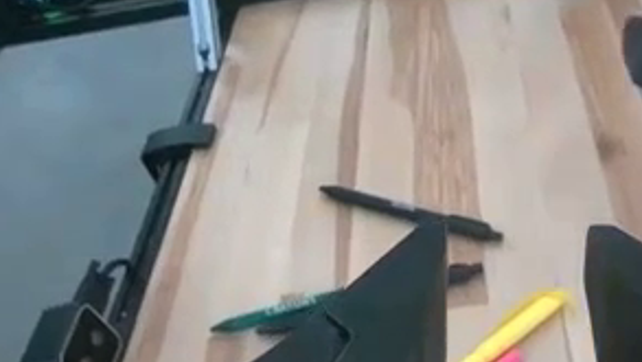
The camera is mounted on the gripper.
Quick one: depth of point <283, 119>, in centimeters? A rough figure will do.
61

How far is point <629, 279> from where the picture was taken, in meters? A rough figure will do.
0.08

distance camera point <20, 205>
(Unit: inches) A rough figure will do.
81

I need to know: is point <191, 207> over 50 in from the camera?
no

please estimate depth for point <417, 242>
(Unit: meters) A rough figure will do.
0.10

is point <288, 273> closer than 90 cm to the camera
yes

